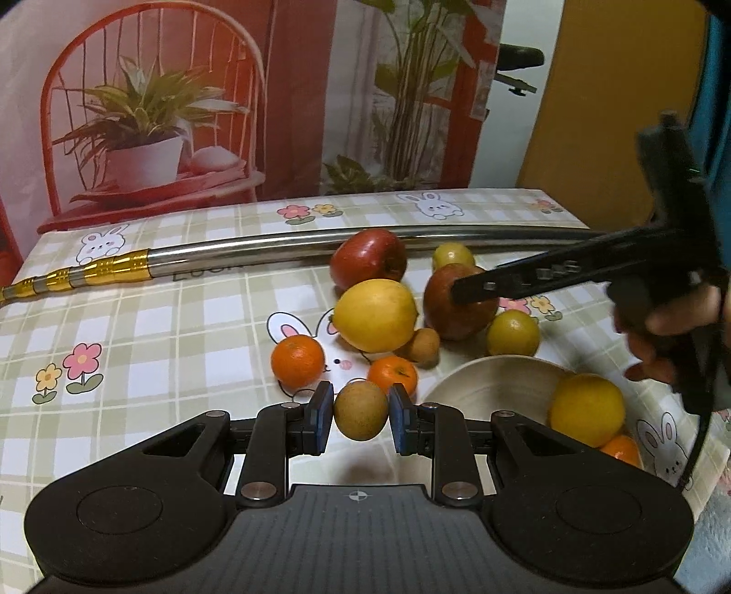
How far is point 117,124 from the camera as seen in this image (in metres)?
0.379

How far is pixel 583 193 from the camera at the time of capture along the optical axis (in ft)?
1.797

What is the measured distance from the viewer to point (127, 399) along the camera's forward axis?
0.194 meters

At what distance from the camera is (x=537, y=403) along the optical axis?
0.220 m

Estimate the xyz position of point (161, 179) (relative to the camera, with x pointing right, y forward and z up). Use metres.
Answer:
(-0.339, 0.484, 0.221)

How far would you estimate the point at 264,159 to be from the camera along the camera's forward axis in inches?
21.80

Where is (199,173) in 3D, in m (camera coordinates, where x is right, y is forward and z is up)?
(-0.276, 0.514, 0.233)

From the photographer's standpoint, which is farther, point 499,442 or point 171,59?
point 171,59

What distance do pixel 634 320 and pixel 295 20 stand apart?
0.584m

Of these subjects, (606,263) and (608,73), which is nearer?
(606,263)

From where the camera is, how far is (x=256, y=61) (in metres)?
0.421

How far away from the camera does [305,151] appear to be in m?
0.577

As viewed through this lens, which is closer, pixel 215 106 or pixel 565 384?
pixel 565 384

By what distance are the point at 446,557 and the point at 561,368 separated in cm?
22.3

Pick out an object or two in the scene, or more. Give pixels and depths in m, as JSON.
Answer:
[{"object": "bowl", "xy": [480, 379], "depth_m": 0.222}, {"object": "long metal pole", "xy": [274, 245], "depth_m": 0.311}, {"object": "counter", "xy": [137, 320], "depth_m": 0.248}, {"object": "lemon", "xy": [587, 409], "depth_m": 0.180}, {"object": "small brown fruit", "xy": [360, 410], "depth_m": 0.127}, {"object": "mandarin", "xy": [622, 450], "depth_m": 0.167}]

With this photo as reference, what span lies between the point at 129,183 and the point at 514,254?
1.976 ft

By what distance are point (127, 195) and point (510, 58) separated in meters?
0.967

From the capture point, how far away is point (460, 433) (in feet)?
0.277
